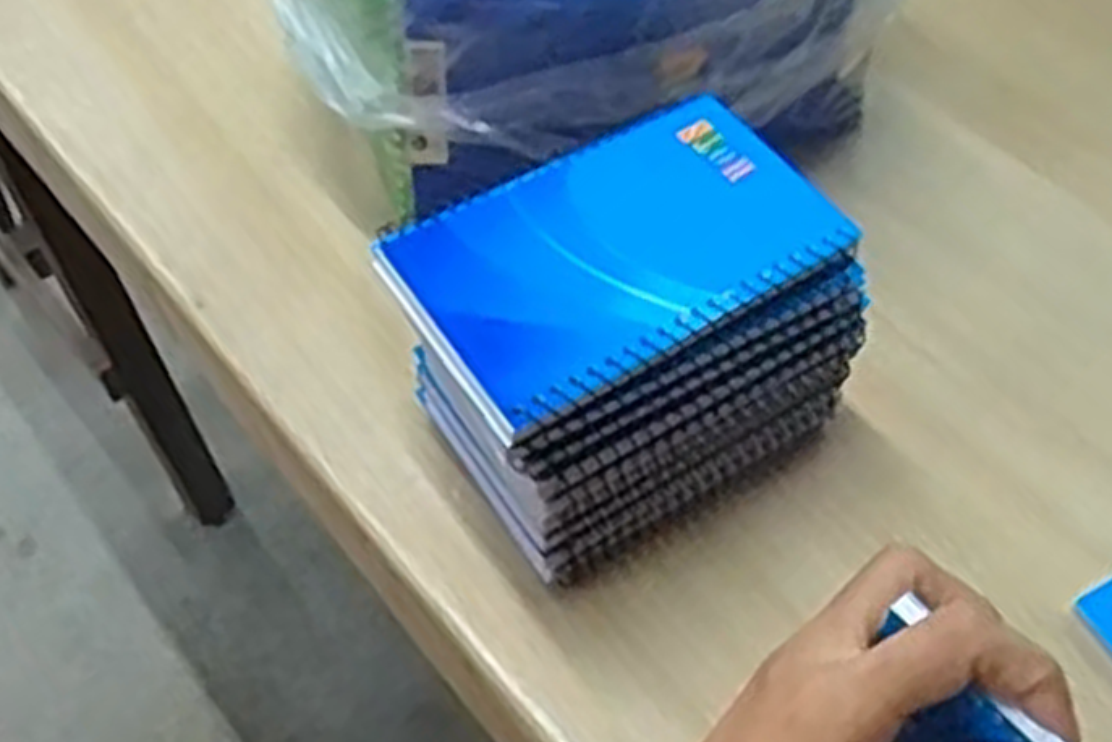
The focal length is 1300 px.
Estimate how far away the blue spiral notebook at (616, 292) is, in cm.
40.8
